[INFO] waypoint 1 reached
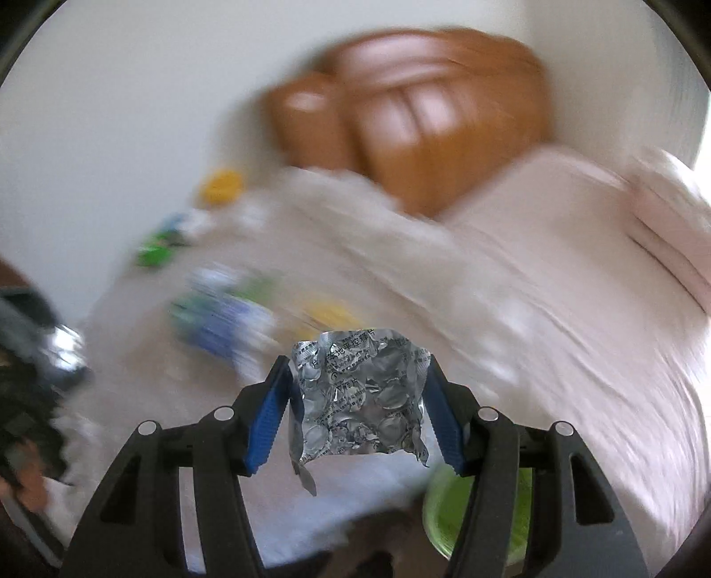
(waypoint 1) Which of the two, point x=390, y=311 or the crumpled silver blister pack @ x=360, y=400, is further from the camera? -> point x=390, y=311
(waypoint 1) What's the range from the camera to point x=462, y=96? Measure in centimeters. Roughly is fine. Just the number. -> 60
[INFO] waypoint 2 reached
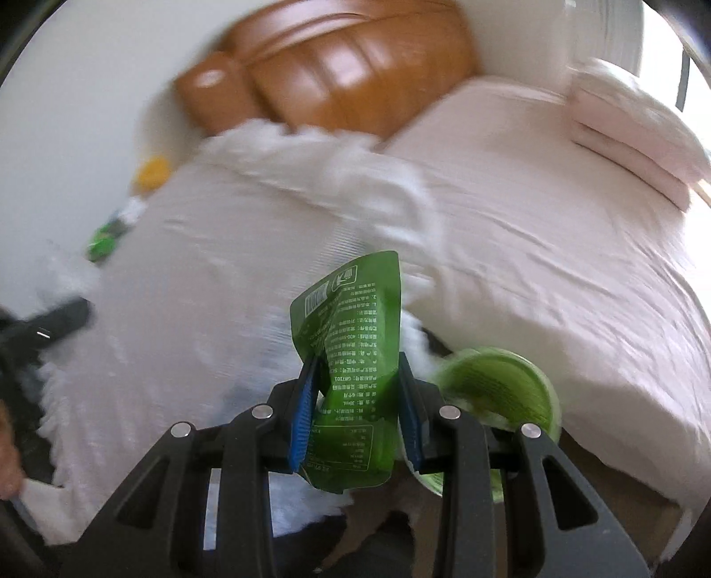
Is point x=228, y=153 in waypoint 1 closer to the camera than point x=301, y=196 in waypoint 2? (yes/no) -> no
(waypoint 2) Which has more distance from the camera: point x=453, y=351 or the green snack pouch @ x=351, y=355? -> point x=453, y=351
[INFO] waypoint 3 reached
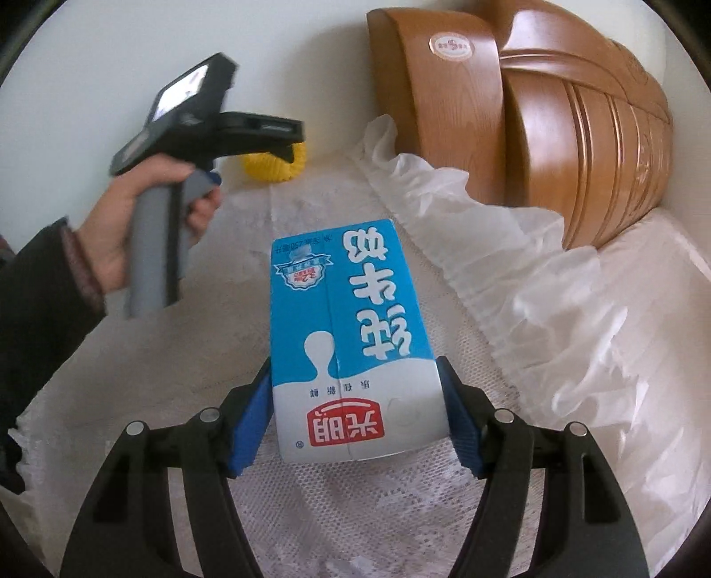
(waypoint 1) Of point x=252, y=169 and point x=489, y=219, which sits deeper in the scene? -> point x=489, y=219
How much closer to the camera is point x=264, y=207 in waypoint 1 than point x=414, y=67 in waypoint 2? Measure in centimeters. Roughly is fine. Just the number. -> 26
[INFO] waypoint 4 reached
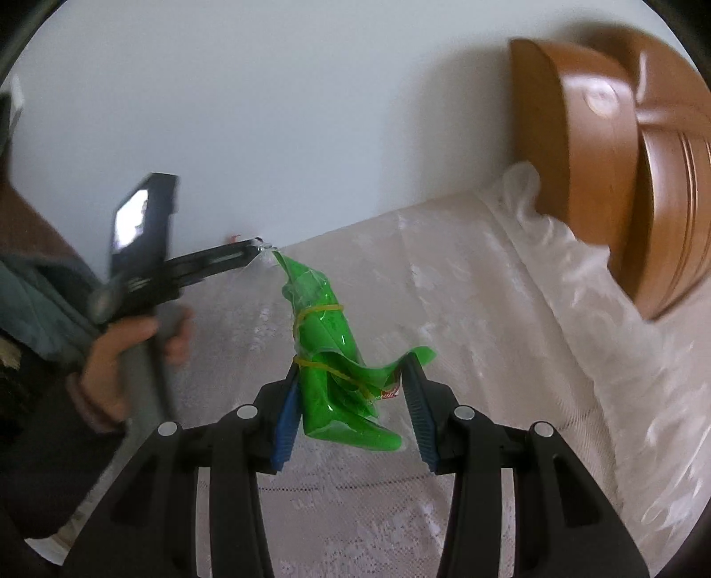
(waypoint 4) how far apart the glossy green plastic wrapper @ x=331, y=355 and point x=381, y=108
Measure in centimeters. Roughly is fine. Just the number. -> 27
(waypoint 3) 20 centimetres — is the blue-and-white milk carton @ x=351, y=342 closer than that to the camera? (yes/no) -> yes
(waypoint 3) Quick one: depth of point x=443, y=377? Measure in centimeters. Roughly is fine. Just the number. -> 10
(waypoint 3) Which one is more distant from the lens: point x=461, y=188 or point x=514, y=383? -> point x=461, y=188
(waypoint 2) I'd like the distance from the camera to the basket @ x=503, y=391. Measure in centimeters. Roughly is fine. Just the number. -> 51
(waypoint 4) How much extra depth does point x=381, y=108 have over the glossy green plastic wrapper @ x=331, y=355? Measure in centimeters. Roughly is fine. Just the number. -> 13
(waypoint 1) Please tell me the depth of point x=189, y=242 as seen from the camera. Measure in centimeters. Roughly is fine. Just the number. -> 46
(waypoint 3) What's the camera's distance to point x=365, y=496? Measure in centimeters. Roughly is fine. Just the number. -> 10
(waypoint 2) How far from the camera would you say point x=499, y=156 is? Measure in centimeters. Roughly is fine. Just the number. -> 68
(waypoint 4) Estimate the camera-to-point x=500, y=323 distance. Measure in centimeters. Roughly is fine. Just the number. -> 22
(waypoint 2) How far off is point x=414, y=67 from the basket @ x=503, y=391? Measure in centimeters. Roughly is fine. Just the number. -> 105
